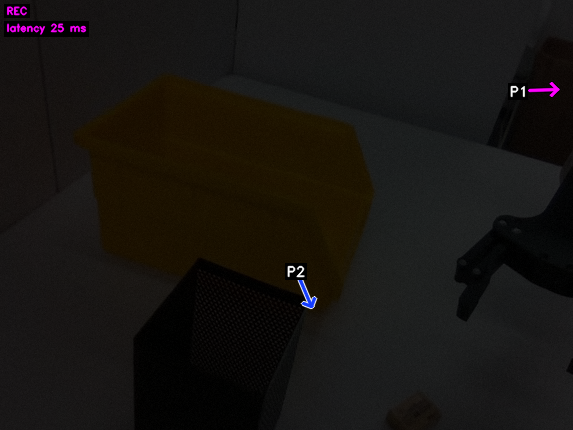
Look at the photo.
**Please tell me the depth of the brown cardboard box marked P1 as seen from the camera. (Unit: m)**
About 2.334 metres.

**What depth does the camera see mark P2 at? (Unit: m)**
About 0.435 metres.

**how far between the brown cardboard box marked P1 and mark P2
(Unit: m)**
About 2.304 metres.

